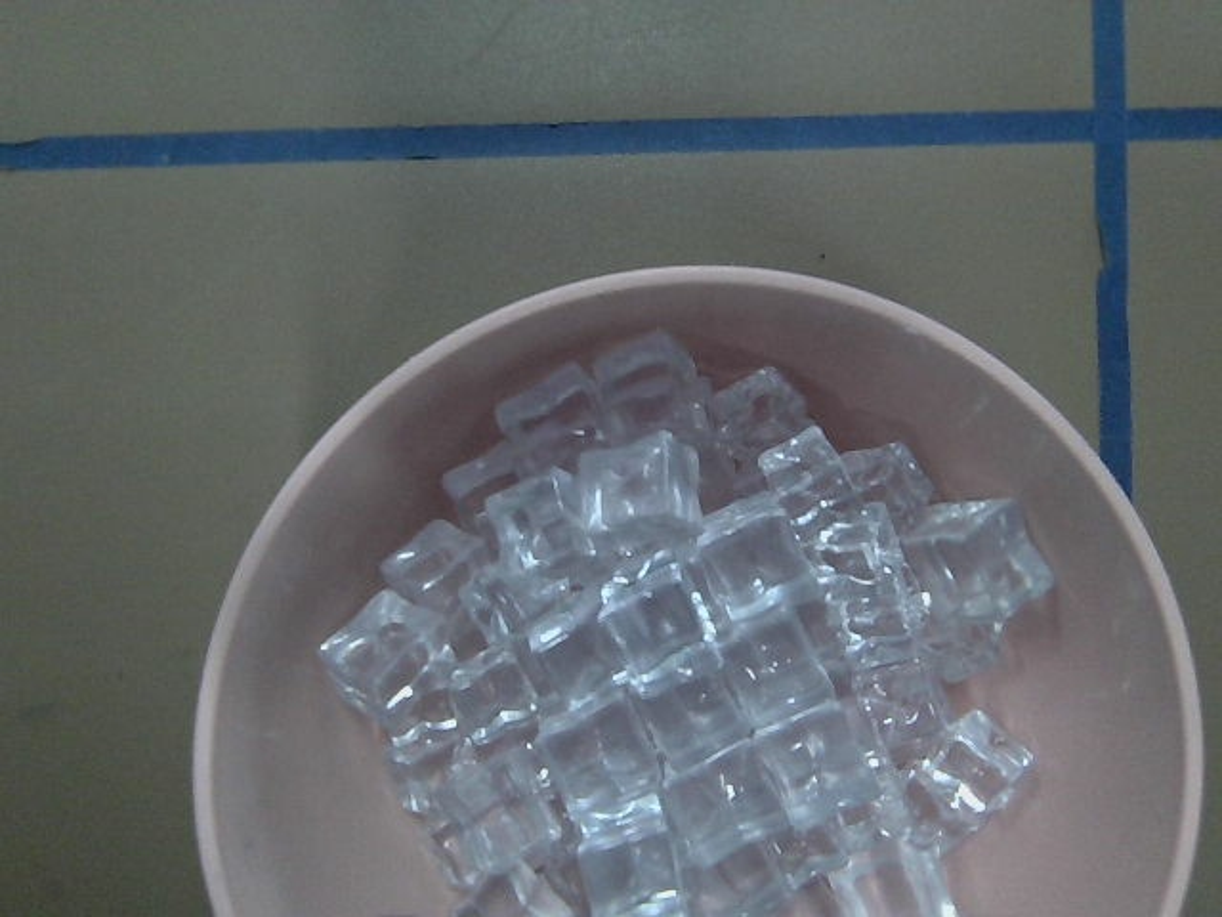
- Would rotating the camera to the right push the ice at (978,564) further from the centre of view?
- no
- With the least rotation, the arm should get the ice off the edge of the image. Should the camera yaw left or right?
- left
